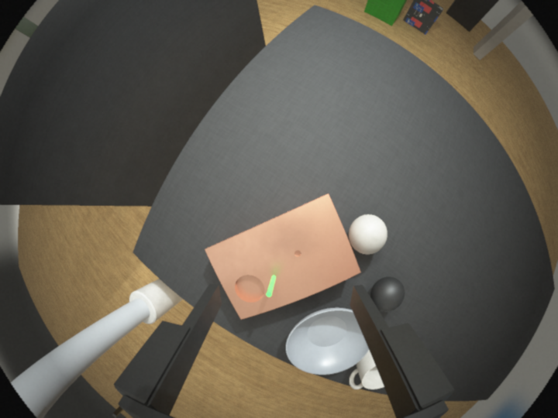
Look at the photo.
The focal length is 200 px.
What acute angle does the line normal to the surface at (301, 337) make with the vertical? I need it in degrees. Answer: 38
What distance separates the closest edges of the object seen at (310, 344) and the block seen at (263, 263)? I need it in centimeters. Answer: 3.9
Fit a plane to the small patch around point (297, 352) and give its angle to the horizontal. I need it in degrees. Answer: 51
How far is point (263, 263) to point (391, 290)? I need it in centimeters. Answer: 22.1
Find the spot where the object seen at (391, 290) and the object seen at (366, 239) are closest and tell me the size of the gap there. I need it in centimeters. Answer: 5.9
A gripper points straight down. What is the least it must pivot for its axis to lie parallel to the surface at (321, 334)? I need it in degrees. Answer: 90
